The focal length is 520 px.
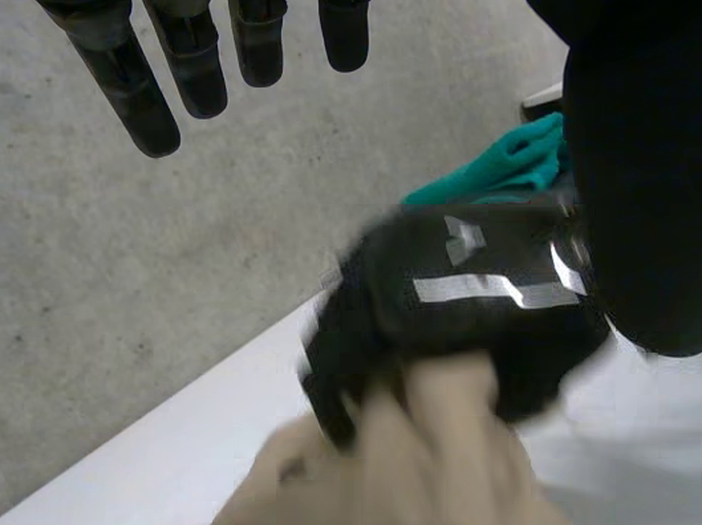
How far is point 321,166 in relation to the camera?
0.93m

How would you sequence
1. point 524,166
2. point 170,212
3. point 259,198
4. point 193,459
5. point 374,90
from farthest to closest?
point 374,90 > point 259,198 > point 170,212 > point 524,166 > point 193,459

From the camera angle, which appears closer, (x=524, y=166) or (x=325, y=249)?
(x=524, y=166)

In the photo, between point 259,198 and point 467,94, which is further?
point 467,94

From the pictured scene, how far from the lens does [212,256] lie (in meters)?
0.74

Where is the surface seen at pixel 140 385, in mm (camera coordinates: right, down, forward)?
(-262, 153, 647)

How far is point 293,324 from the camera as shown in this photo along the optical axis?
30.70 inches

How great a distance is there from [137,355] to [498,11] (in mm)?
1474

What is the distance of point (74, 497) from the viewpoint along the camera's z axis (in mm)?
506

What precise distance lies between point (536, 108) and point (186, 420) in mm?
1538

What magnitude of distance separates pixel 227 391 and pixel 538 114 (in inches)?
59.39

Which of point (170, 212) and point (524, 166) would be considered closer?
point (524, 166)

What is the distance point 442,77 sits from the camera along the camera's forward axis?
4.225 feet

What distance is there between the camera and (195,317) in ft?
2.35

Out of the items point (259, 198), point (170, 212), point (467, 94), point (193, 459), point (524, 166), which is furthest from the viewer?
point (467, 94)

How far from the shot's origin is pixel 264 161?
833 millimetres

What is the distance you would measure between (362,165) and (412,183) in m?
0.17

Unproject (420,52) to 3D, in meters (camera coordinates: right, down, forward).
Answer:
(0.161, -0.490, 1.216)

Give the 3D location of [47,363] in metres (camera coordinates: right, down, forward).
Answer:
(-0.332, 0.111, 0.571)

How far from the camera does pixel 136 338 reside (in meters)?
0.65

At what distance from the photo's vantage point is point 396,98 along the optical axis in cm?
112.9

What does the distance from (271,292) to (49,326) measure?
0.32 meters

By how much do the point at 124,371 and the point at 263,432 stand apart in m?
0.24
